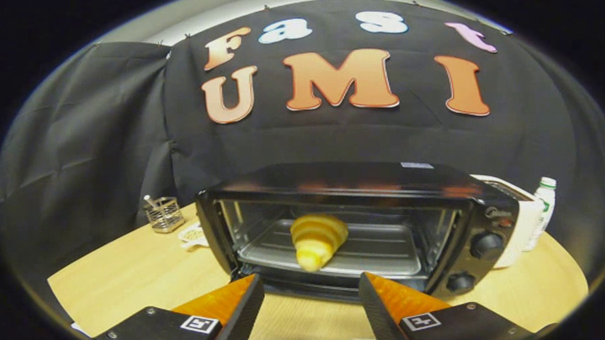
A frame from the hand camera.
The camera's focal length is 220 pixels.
What is the depth value of the oven tray at column 371, row 250?
=> about 26.8 cm
The croissant at column 316, row 240 or the wooden table at column 132, row 273: which one is farther away from the camera?
=> the wooden table
Now find how far the spot at pixel column 182, row 299 is from the croissant at column 316, row 240.
=> about 25.4 cm
